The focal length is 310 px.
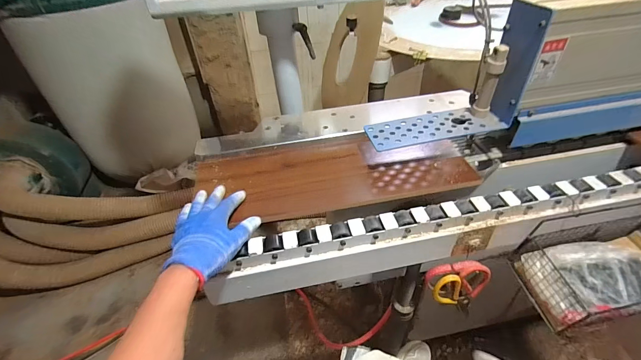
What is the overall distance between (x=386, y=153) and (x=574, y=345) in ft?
4.043

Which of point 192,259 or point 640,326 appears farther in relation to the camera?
point 640,326

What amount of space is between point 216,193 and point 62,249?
1.360 meters

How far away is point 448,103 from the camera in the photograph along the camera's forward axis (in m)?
0.673

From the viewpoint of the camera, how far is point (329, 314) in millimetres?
1283

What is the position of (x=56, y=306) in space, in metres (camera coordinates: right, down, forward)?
(-1.129, 0.543, 1.332)

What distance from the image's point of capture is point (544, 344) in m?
1.194

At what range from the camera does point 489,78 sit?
504mm

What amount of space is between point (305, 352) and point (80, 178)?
4.653ft

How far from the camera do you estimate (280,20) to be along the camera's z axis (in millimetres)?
636

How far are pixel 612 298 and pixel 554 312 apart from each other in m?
0.107

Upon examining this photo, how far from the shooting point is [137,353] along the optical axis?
30.2cm

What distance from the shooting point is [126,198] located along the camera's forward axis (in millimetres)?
1463

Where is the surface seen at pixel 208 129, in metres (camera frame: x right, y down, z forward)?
(-0.823, -0.371, 2.286)

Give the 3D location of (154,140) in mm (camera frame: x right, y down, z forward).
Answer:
(-937, -221, 1753)

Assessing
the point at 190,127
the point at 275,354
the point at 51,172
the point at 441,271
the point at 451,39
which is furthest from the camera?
the point at 190,127

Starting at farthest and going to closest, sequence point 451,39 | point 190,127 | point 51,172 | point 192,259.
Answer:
point 190,127, point 51,172, point 451,39, point 192,259

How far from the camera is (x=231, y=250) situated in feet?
1.315

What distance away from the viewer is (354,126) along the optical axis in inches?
24.29

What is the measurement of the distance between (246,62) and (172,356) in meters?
1.847

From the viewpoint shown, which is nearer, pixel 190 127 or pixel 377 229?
pixel 377 229

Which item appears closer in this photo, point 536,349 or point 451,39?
point 451,39

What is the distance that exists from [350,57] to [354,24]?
4.64 inches
